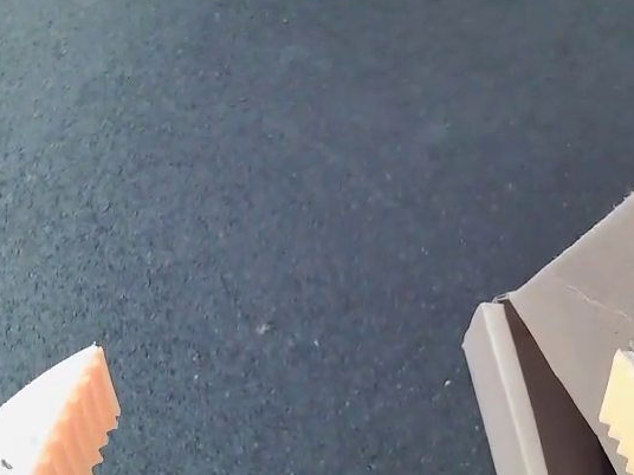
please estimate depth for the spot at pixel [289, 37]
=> 12.7 inches.
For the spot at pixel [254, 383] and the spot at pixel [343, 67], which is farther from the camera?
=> The spot at pixel [343, 67].
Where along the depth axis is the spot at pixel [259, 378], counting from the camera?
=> 10.5 inches.
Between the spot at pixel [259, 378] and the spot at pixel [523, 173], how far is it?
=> 5.7 inches.
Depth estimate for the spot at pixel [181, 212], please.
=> 11.7 inches.
